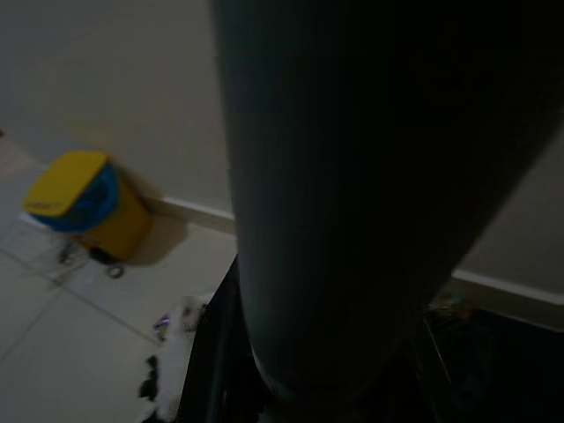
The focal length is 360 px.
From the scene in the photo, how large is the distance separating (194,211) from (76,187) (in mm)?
300

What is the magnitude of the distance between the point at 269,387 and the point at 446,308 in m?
0.69

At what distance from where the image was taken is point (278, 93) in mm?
45

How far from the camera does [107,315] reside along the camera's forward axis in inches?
36.27

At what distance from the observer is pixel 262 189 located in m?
0.05

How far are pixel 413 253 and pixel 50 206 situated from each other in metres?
1.03

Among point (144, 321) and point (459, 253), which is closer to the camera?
point (459, 253)

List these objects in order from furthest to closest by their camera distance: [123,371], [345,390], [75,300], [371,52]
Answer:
[75,300], [123,371], [345,390], [371,52]

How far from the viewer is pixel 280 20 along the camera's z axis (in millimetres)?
42

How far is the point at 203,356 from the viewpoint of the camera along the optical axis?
60 millimetres

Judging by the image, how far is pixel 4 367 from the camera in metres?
0.91

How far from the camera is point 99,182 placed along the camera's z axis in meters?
0.92

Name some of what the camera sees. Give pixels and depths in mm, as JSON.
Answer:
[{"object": "broad grey cylinder", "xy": [352, 193], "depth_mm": 46}]

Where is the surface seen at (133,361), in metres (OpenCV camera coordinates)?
(-0.346, 0.351, 0.821)

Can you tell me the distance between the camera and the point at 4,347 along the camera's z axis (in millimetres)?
951

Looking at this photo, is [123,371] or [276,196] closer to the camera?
[276,196]

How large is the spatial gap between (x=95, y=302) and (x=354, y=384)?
41.71 inches

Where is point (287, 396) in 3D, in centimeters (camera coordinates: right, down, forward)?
(0.1, 3.4, 6.4)
